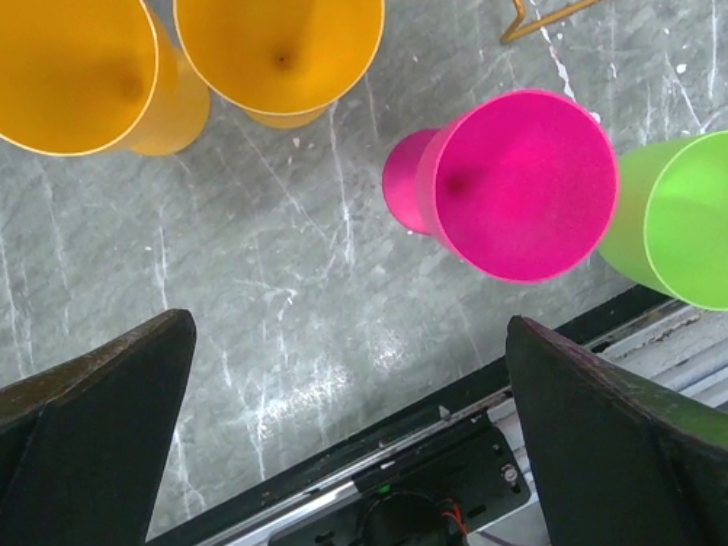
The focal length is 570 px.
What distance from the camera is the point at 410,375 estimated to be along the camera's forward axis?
0.431m

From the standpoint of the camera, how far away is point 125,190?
1.254 feet

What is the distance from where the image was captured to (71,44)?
28.1 cm

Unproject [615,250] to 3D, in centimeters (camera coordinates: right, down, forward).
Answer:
(13.0, -1.2, 29.5)

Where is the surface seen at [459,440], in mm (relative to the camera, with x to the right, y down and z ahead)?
(73, 128, 440)

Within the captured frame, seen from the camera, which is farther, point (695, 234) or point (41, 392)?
point (695, 234)

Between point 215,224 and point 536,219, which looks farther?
point 215,224

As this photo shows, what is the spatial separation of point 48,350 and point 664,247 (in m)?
0.408

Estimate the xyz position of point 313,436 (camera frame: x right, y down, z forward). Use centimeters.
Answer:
(-3.8, 12.2, 43.0)

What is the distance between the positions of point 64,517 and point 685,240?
13.30 inches

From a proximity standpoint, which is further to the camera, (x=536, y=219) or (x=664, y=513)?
(x=536, y=219)

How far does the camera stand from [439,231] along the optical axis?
0.250 metres

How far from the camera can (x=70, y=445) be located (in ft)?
0.275

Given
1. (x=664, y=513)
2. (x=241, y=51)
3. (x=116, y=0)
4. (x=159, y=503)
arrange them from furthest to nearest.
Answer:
(x=159, y=503), (x=241, y=51), (x=116, y=0), (x=664, y=513)

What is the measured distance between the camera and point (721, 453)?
0.221ft

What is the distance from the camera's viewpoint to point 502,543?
48.0 centimetres

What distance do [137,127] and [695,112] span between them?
0.397m

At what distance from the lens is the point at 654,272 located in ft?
0.849

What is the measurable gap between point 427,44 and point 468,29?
3.1cm

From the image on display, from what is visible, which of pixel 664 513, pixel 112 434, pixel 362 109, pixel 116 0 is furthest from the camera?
pixel 362 109

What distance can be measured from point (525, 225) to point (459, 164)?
66 millimetres

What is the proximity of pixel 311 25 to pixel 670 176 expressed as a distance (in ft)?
0.724

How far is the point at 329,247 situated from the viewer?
40.6 centimetres
